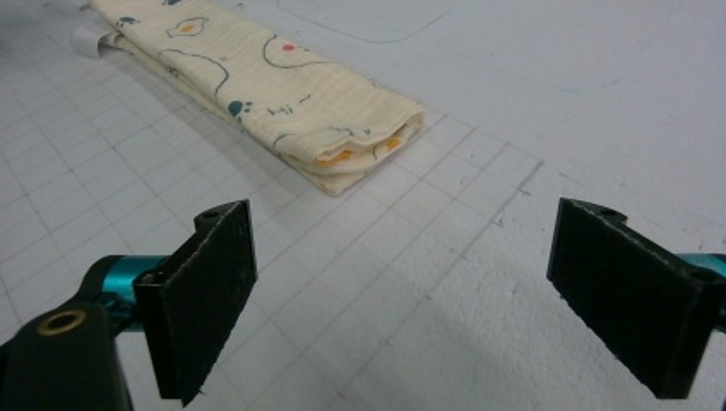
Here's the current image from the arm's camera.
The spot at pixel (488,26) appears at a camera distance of 27.1 centimeters.
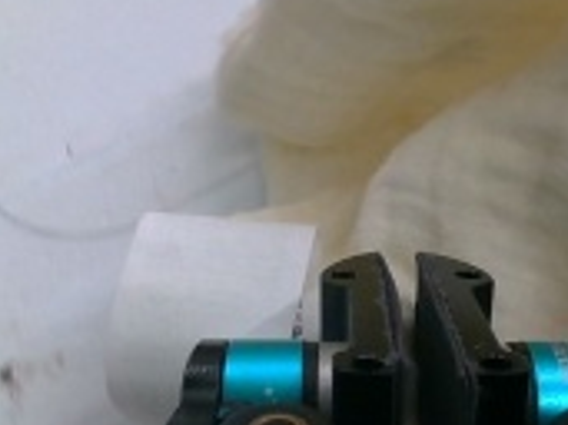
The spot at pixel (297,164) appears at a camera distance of 17.0 centimeters.
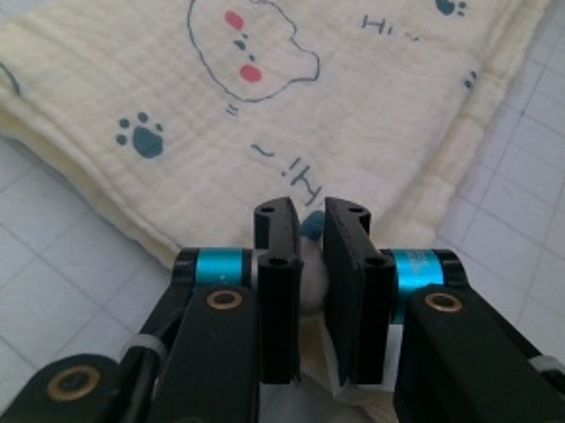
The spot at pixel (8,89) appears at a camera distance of 11.6 centimeters.
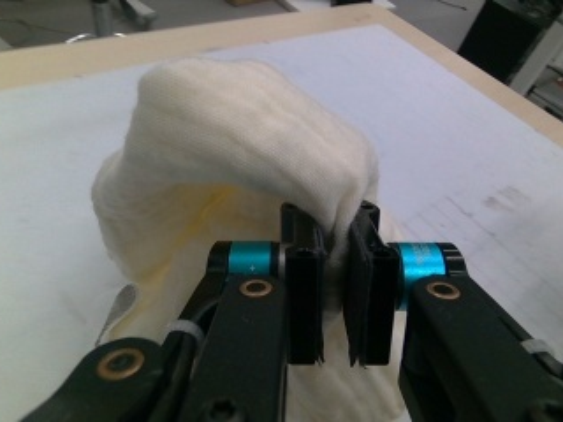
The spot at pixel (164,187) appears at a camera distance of 12.3 centimeters.
